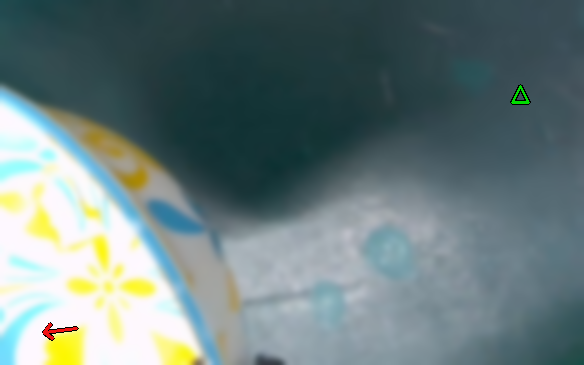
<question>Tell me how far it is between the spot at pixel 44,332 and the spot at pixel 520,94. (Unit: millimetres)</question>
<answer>150</answer>
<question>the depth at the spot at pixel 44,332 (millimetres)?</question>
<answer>140</answer>
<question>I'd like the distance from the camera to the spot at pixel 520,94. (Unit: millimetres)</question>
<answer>154</answer>
